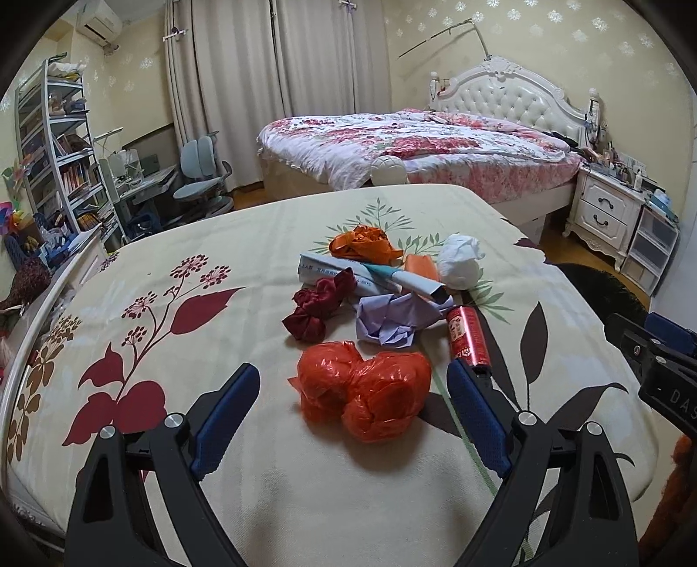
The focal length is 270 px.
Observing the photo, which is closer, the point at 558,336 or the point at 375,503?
the point at 375,503

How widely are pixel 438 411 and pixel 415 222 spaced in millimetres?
245

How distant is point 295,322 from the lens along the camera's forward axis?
0.620 ft

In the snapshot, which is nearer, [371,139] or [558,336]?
[558,336]

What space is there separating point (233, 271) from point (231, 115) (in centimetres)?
271.1

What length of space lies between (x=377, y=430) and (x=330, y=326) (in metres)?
0.10

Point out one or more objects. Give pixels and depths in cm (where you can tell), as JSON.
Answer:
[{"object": "white nightstand", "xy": [605, 210]}, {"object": "orange wrapper", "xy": [361, 244], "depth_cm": 23.3}, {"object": "bed", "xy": [413, 148], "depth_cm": 68.5}, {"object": "blue chair", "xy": [200, 174], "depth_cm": 200.9}, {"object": "white wad", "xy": [459, 262], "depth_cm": 19.4}, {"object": "rolled paper tube", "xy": [370, 275], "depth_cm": 22.4}]

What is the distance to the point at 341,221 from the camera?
0.34 m

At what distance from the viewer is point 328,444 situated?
0.441 feet

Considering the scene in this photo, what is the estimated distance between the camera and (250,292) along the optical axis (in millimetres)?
246

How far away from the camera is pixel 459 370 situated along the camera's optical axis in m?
0.10

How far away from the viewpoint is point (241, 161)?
7.903 ft

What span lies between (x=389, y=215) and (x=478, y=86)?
2.62 m

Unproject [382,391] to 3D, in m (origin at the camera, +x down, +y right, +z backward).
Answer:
(0.044, 0.014, -0.115)

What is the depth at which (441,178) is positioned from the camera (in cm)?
71.9

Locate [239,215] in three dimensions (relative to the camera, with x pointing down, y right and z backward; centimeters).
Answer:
(-13.3, -18.9, -41.7)

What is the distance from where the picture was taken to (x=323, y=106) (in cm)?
242.6

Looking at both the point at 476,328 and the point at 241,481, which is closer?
the point at 241,481
